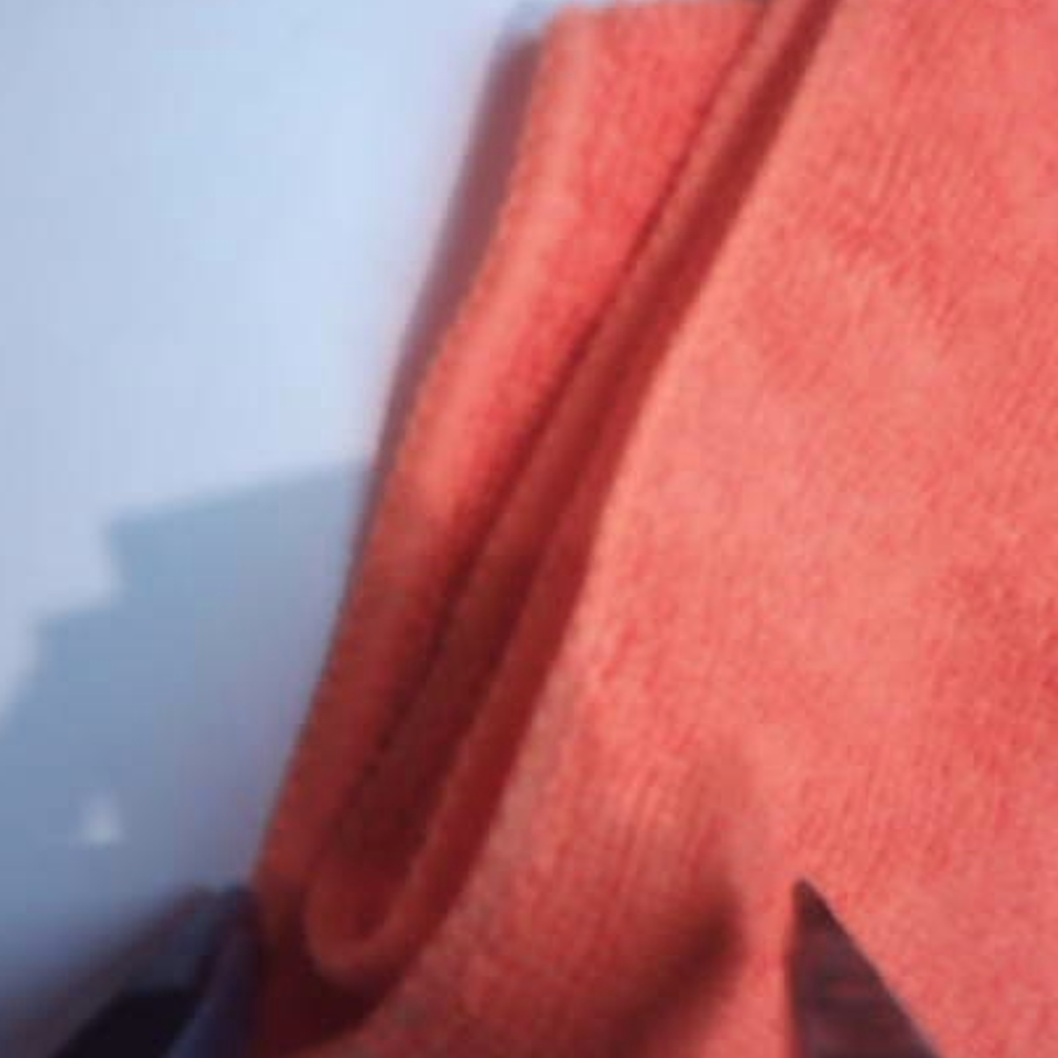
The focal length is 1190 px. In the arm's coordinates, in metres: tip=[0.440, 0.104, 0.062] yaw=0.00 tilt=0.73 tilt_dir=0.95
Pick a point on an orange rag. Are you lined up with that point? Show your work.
Orange rag: pixel (917, 503)
Going straight down, the gripper lands at: (506, 920)
Offset right in the picture ≈ 0.049 m
Offset up in the picture ≈ 0.035 m
Picture right, in the arm's axes = (cos(yaw), sin(yaw)) = (cos(0.00), sin(0.00)) = (1.000, 0.000)
Picture up, in the arm's axes = (-sin(yaw), cos(yaw)) = (0.000, 1.000)
Move = offset right × picture right + offset up × picture up = 0.049 × (1.000, 0.000) + 0.035 × (0.000, 1.000) = (0.049, 0.035) m
Goal = tip + move = (0.440, 0.104) + (0.049, 0.035) = (0.489, 0.139) m
Length of the move = √(0.049² + 0.035²) = 0.060 m
Lined up (within 0.02 m)? 0.060 ≥ 0.02, so no
